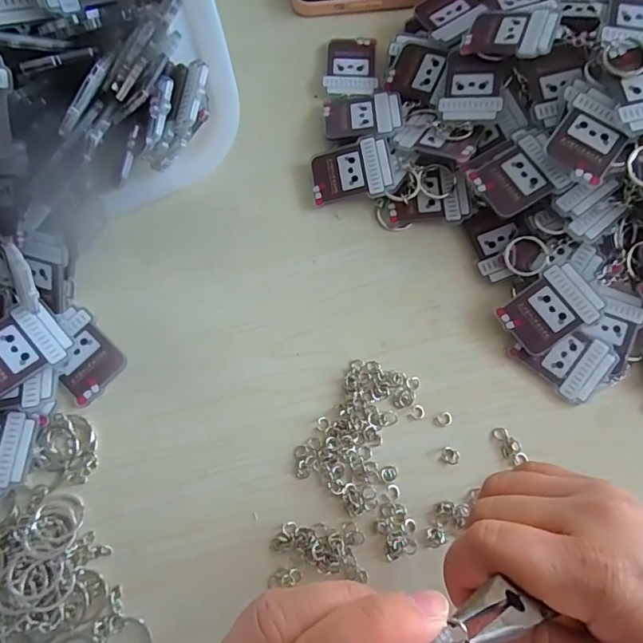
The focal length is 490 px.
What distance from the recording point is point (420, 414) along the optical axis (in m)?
0.283

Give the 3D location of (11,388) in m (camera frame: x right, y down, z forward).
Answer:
(-0.166, 0.036, 0.262)

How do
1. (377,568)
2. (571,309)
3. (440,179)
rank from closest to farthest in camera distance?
(377,568), (571,309), (440,179)

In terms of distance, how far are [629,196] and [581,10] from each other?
0.130 meters

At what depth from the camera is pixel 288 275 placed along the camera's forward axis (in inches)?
12.04

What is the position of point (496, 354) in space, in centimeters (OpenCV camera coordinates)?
(10.5, 2.0, 29.3)

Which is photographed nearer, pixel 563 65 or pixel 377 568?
pixel 377 568

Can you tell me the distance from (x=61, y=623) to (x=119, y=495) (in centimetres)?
6.4

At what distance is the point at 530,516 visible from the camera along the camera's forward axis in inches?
6.92

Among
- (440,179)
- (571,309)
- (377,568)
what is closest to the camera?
(377,568)

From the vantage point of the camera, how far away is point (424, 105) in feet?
1.079

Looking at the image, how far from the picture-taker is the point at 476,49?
308 mm

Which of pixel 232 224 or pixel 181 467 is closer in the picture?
pixel 181 467

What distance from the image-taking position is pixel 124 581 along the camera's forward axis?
0.256m

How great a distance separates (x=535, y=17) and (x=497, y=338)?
0.202 m

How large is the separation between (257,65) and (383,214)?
0.149 metres

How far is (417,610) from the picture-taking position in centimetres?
12.7

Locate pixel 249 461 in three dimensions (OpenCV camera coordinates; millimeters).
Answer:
(-41, 79, 275)

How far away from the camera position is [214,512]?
0.267 m

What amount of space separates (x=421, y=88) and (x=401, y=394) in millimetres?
205

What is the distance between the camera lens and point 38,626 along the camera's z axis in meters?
0.241

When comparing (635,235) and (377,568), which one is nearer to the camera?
(377,568)

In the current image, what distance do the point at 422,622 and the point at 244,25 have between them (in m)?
0.391
